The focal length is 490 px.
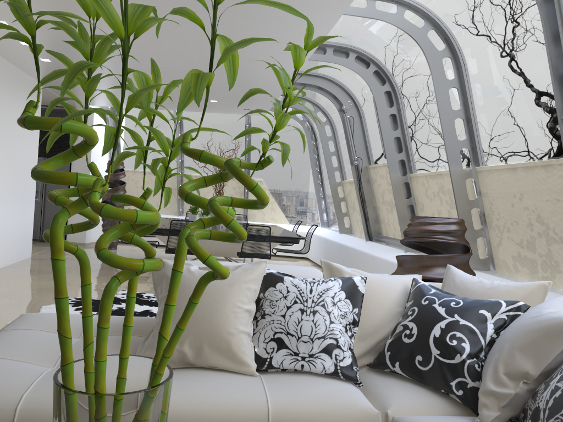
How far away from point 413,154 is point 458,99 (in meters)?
1.34

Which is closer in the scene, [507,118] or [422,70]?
[507,118]

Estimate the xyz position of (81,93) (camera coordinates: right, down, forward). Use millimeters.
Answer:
(-3563, -2093, 8693)

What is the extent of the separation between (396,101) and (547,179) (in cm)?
276

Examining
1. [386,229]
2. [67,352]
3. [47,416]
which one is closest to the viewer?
[67,352]

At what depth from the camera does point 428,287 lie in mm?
2473

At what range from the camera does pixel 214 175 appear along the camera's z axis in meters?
0.95

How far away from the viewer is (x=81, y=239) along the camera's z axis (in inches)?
405

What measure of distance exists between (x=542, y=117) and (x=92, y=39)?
12.3 feet

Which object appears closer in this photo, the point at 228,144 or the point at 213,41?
the point at 213,41

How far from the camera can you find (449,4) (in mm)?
4303

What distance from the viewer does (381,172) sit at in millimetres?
7157

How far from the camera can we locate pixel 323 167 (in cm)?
1076

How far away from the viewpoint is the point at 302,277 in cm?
284

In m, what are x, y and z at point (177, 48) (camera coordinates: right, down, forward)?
(-1.17, -1.84, 5.51)

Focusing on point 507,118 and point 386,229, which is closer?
point 507,118

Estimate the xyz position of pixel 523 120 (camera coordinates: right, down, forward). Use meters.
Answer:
(1.98, -0.75, 3.99)

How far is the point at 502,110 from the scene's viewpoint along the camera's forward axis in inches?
167

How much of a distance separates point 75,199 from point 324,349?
933 cm

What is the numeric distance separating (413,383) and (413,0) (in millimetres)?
3637

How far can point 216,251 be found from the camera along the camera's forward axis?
7.54 meters

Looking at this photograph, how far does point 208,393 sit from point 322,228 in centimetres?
898

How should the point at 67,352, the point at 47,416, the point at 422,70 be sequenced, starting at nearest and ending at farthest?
the point at 67,352 < the point at 47,416 < the point at 422,70
